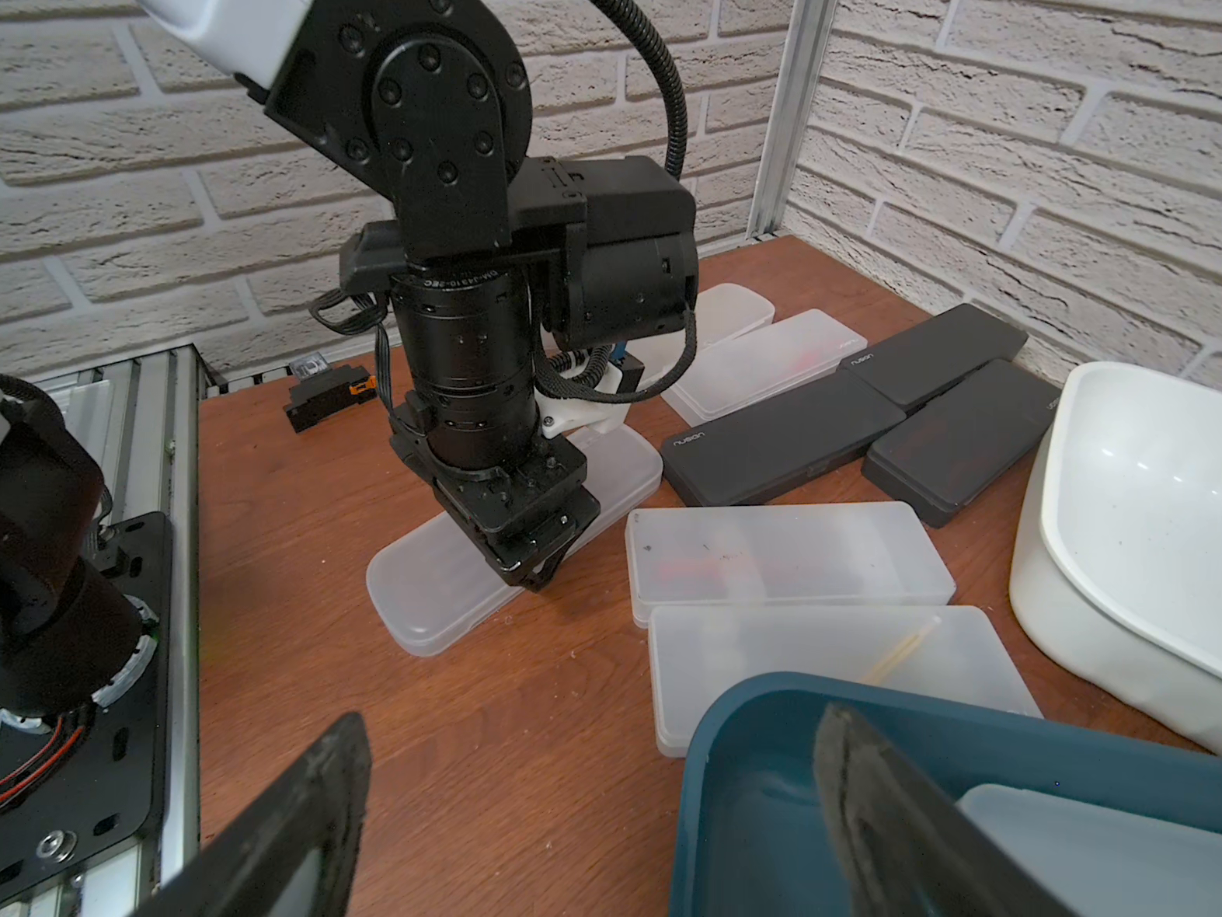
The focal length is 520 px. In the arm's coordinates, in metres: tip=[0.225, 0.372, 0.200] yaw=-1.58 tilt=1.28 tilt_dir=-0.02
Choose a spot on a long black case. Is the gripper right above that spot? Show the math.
Long black case: at (757, 452)
Where the gripper would land: (584, 907)
Gap right in the picture ≈ 0.122 m
Gap up in the picture ≈ 0.246 m
Picture right, in the arm's axes = (cos(yaw), sin(yaw)) = (cos(-1.58), sin(-1.58)) = (-0.009, -1.000)
Picture up, in the arm's axes = (-sin(yaw), cos(yaw)) = (1.000, -0.009)
Move = gap right · picture right + gap up · picture up = 0.122 · (-0.009, -1.000) + 0.246 · (1.000, -0.009) = (0.245, -0.124) m
Goal = tip + move = (0.225, 0.372) + (0.245, -0.124) = (0.470, 0.248) m
Length of the move = √(0.245² + (-0.124)²) = 0.275 m
Lined up (within 0.02 m)? 0.275 ≥ 0.02, so no
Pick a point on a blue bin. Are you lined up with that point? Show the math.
Blue bin: at (757, 863)
Where the gripper would land: (584, 907)
Gap right in the picture ≈ 0.078 m
Gap up in the picture ≈ 0.017 m
Picture right, in the arm's axes = (cos(yaw), sin(yaw)) = (cos(-1.58), sin(-1.58)) = (-0.009, -1.000)
Picture up, in the arm's axes = (-sin(yaw), cos(yaw)) = (1.000, -0.009)
Move = gap right · picture right + gap up · picture up = 0.078 · (-0.009, -1.000) + 0.017 · (1.000, -0.009) = (0.016, -0.078) m
Goal = tip + move = (0.225, 0.372) + (0.016, -0.078) = (0.241, 0.294) m
Length of the move = √(0.016² + (-0.078)²) = 0.080 m
Lined up (within 0.02 m)? 0.080 ≥ 0.02, so no
